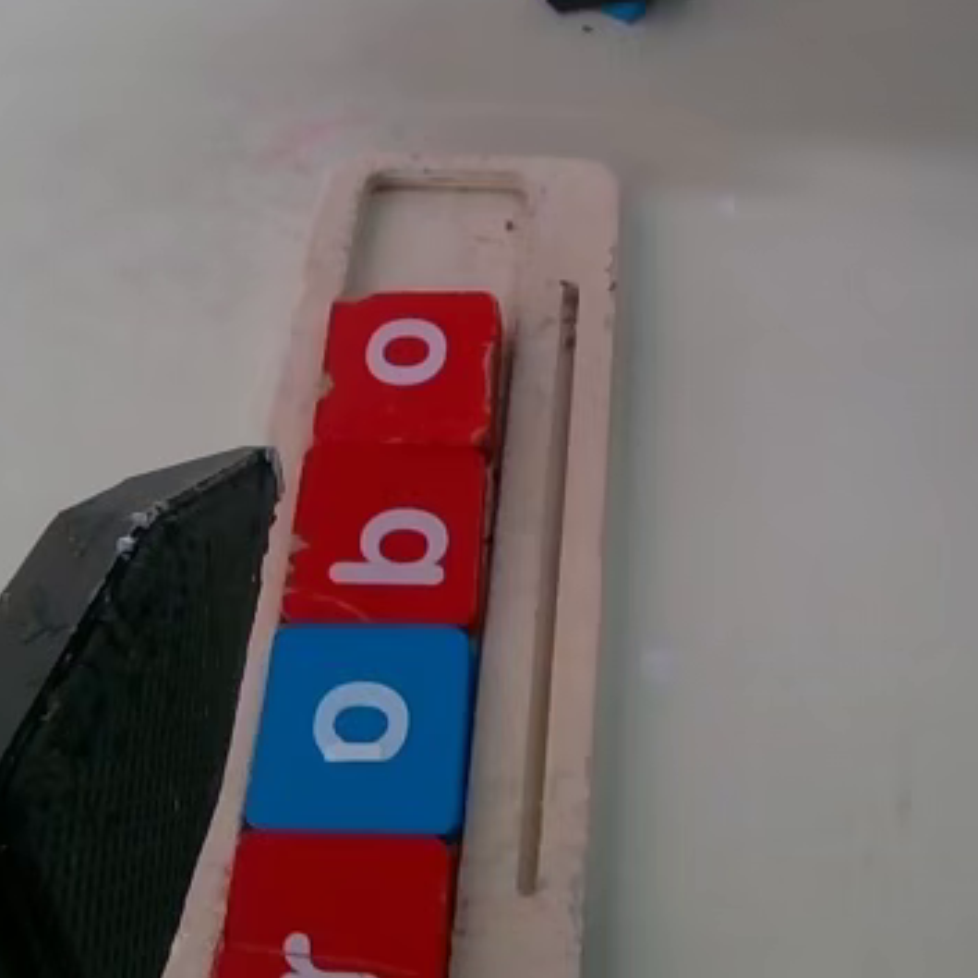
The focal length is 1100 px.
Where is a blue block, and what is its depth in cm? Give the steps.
Position in the image: (364, 741)
Edge pixels: (262, 725), (469, 732)
Apparent span = √((469 − 262)² + (732 − 725)²) = 207 px
True span ≈ 3.1 cm
Distance from the camera = focal length × true span ÷ apparent span = 1100 × 3.1 ÷ 207 = 16.5 cm
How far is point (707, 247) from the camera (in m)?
0.215
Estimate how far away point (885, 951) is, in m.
0.154
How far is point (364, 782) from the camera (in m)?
0.159
